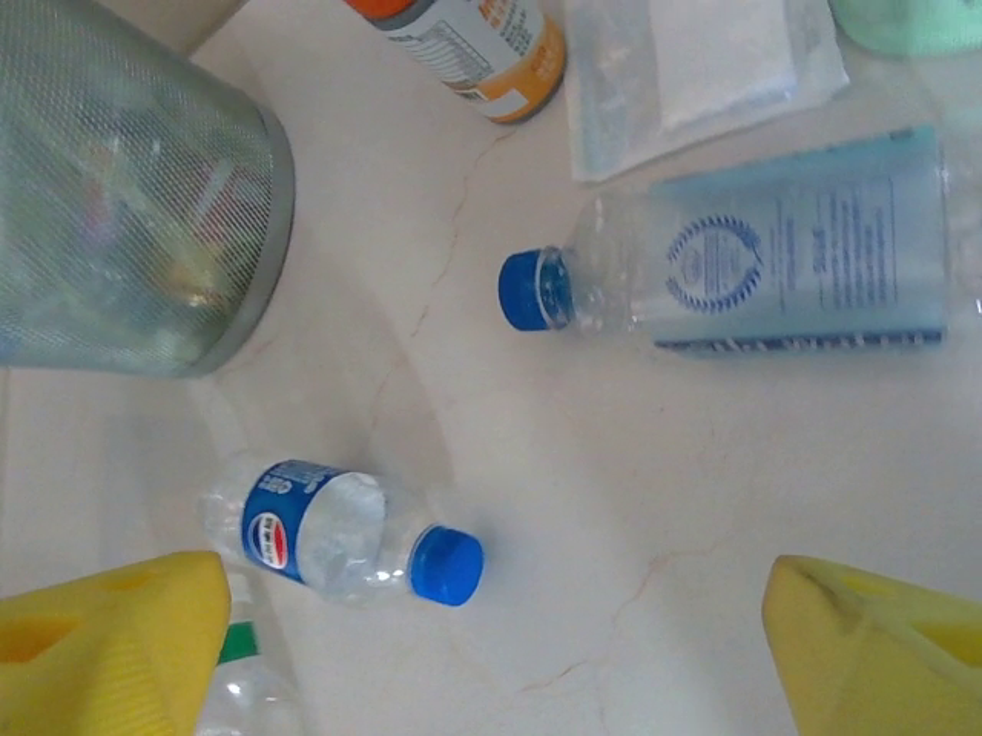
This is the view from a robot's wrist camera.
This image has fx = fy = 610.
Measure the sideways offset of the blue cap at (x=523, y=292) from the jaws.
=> Relative to the jaws, the side-to-side position of the blue cap at (x=523, y=292) is 11mm to the right.
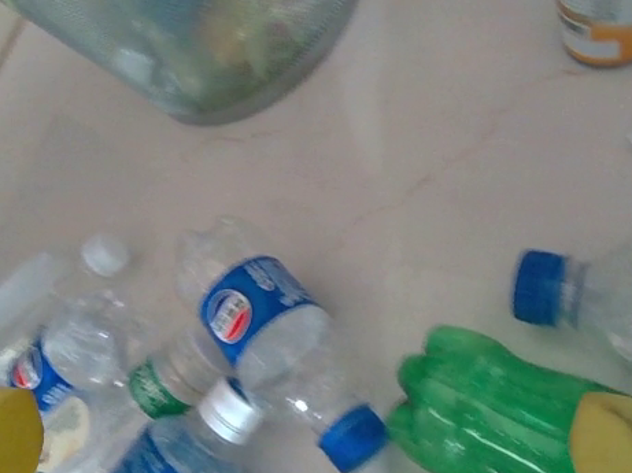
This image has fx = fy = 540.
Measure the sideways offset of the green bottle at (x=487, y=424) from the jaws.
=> Relative to the jaws, the side-to-side position of the green bottle at (x=487, y=424) is 68mm to the right.
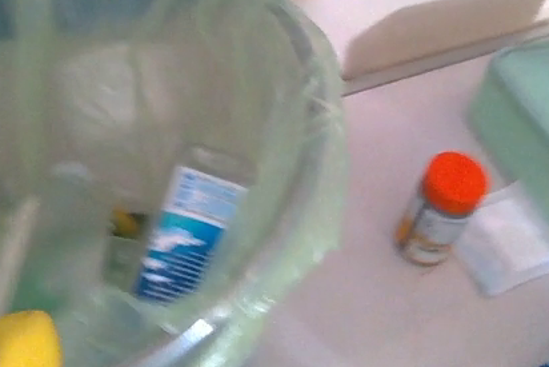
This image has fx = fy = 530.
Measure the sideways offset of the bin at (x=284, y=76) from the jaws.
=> Relative to the jaws, the side-to-side position of the bin at (x=284, y=76) is 15mm to the left.
